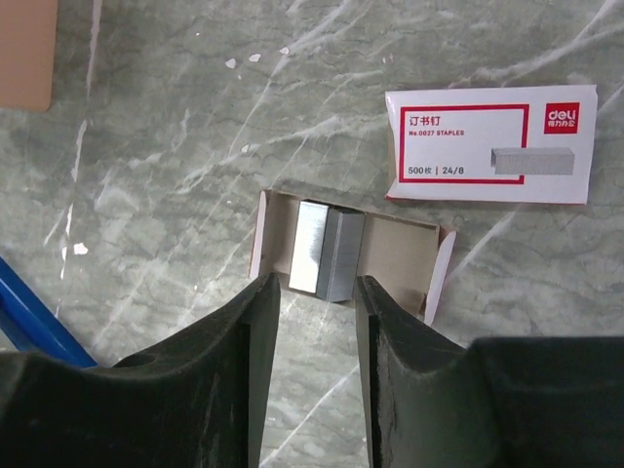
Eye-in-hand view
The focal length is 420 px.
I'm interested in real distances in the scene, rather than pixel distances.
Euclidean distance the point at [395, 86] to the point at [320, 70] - 30 millimetres
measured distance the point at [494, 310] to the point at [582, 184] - 56 millimetres
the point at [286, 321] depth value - 190 millimetres
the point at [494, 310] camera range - 161 millimetres
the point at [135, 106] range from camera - 194 millimetres
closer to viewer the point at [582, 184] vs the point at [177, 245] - the point at [582, 184]
